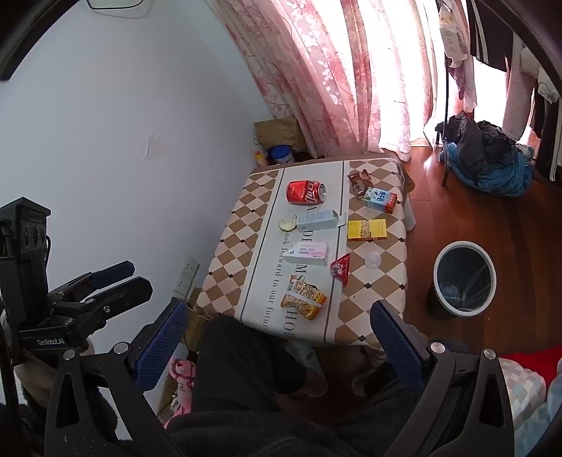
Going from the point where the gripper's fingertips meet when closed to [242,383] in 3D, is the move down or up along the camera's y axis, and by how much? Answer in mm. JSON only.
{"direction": "down", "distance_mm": 265}

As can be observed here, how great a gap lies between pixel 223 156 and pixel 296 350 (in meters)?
1.024

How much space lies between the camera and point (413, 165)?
1.079 m

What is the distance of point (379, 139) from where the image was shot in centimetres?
108.3

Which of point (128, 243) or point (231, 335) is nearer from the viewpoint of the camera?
point (231, 335)

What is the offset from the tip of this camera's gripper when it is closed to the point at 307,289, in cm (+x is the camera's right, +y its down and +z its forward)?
(6.2, 7.4, 34.3)

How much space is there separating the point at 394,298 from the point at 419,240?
2.009 feet

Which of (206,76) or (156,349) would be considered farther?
(206,76)

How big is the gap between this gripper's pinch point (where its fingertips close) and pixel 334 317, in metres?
0.363

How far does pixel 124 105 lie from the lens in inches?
22.22

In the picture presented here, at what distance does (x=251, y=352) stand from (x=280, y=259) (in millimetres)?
255

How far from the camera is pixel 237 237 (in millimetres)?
693

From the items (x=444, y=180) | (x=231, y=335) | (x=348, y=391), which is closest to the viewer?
(x=231, y=335)

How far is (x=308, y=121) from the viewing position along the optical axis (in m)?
1.021

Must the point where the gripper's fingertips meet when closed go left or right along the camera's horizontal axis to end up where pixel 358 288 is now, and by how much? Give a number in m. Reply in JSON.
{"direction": "right", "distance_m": 0.176}

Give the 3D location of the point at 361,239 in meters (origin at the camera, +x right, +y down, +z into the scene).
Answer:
(0.203, -0.001, 0.507)

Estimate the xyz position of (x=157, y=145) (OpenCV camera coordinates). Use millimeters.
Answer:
(-515, -397, 745)

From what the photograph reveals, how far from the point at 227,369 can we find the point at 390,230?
0.501m

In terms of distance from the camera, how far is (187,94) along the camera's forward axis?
0.824 m

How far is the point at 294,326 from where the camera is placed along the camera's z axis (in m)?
0.468

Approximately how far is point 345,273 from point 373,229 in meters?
0.137

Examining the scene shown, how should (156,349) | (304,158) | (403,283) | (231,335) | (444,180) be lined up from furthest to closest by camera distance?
(304,158) → (444,180) → (231,335) → (403,283) → (156,349)

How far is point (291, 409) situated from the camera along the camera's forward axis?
685 mm

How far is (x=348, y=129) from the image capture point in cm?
105.8

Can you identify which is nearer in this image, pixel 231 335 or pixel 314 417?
pixel 231 335

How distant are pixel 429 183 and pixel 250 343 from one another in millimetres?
1182

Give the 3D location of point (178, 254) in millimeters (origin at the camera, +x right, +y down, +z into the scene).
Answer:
(-453, 68, 896)
